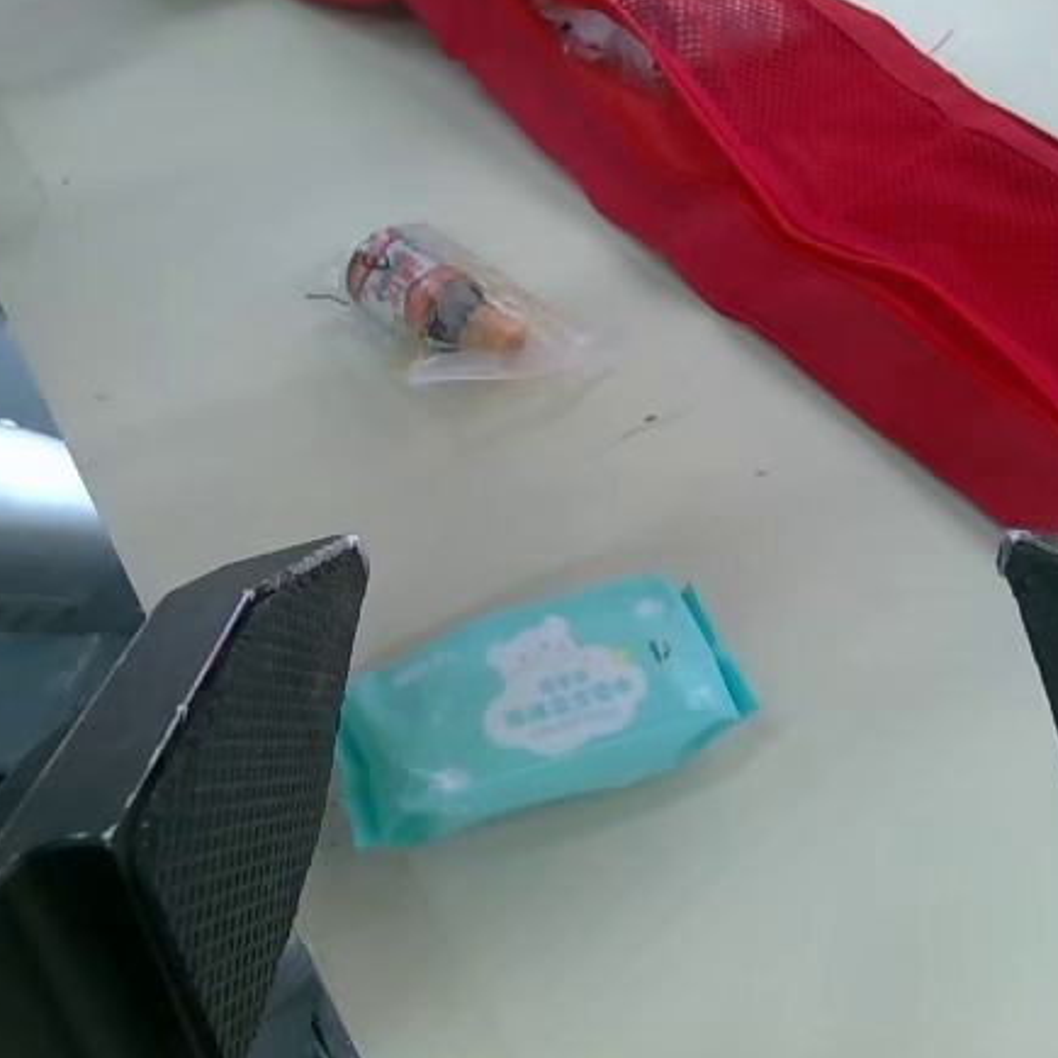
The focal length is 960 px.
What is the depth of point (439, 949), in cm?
21.9
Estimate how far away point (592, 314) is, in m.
0.331
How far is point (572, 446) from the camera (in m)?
0.300
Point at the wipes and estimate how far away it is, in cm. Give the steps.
Position in the image: (526, 701)
Endpoints: (509, 610), (563, 799)
Size in the image = √((563 − 509)² + (799 − 610)²) = 197 px
Actual size ≈ 4.8 cm
Distance = focal length × actual size ÷ size in the image = 960 × 4.8 ÷ 197 = 23.4 cm
